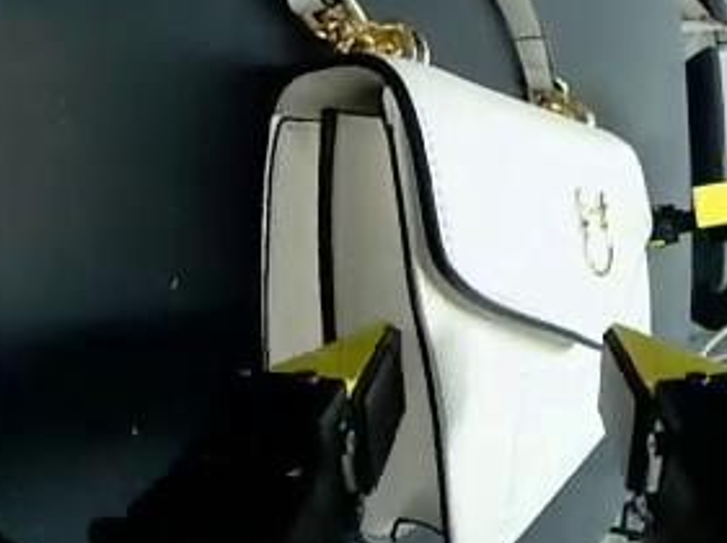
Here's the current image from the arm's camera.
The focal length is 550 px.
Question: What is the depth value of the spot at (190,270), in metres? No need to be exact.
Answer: Roughly 0.13 metres.

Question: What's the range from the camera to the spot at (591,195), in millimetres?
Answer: I'd estimate 188 millimetres.

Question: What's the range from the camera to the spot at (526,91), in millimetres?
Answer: 262 millimetres.

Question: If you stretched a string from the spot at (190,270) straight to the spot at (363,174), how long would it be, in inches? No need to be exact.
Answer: My estimate is 2 inches.

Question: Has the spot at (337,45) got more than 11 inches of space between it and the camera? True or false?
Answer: false

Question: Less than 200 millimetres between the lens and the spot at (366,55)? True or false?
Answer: true

